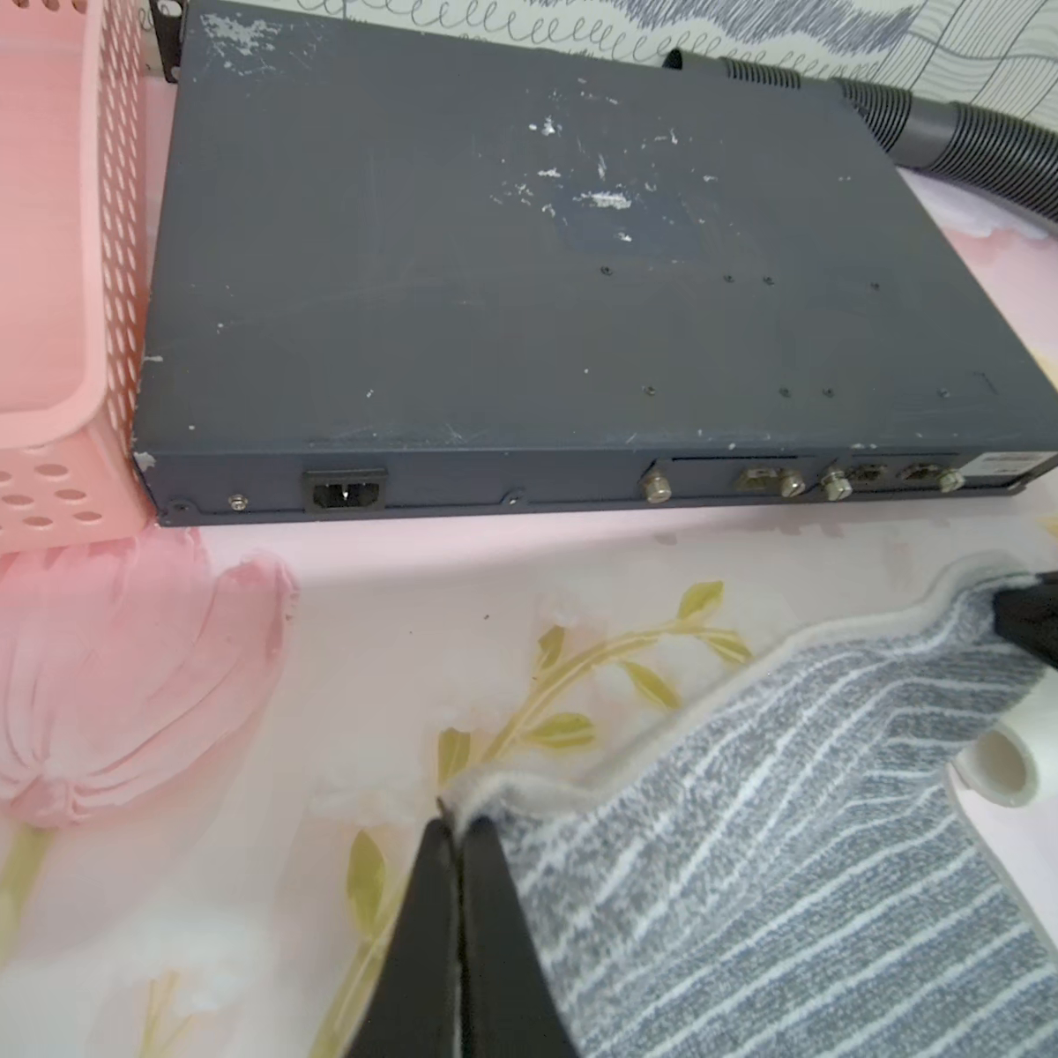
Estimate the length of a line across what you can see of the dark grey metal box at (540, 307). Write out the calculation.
True span ~ 43.6 cm
Endpoints: (156, 258), (1041, 373)
Span in the image = sqrt((1041 - 156)**2 + (373 - 258)**2) = 892 px
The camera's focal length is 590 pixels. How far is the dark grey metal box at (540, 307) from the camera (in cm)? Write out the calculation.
Depth = focal length * true span / span in the image = 590 * 43.6 / 892 = 28.8 cm
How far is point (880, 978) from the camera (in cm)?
20.4
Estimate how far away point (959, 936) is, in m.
0.22
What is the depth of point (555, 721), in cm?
22.7
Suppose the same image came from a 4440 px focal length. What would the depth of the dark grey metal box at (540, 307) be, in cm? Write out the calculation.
Depth = focal length * true span / span in the image = 4440 * 43.6 / 892 = 217.0 cm
